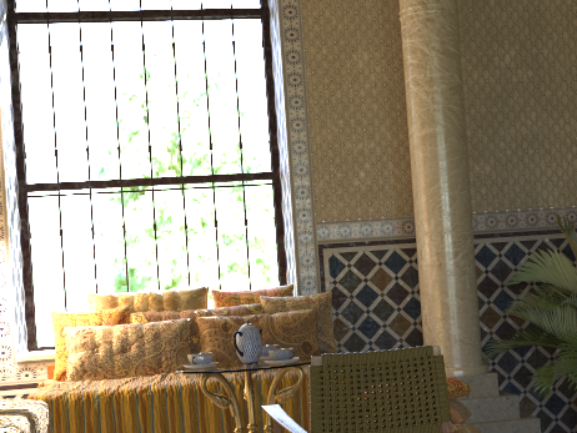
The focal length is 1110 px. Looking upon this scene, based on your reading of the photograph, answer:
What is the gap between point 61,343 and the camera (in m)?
10.7

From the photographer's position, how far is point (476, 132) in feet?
38.7

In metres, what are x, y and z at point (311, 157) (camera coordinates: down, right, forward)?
(-0.61, 0.25, 11.58)

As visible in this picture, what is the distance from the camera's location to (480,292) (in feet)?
38.3

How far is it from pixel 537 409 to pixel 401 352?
7100mm

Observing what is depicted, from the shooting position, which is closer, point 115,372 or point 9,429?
point 9,429

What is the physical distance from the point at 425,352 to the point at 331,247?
6.48 meters

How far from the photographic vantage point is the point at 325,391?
5001 millimetres

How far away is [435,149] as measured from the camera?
1080cm

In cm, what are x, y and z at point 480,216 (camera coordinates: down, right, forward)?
(0, 206, 1173)

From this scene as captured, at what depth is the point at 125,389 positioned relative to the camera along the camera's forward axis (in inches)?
392

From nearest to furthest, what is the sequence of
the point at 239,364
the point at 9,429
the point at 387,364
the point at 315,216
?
the point at 387,364
the point at 9,429
the point at 239,364
the point at 315,216

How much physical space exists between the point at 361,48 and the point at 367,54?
0.30 feet

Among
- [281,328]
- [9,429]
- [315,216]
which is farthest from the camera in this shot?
[315,216]

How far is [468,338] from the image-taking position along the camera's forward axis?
35.1ft

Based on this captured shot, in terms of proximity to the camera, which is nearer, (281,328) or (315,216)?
(281,328)

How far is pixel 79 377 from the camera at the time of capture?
34.2 ft

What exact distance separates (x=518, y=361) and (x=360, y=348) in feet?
5.70

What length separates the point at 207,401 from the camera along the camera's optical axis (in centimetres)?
997

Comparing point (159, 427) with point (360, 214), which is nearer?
point (159, 427)

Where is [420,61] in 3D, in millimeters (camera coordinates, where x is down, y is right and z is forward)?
(-1527, 1304, 10886)

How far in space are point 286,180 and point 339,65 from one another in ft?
4.37

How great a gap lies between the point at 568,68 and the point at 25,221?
6.12 metres
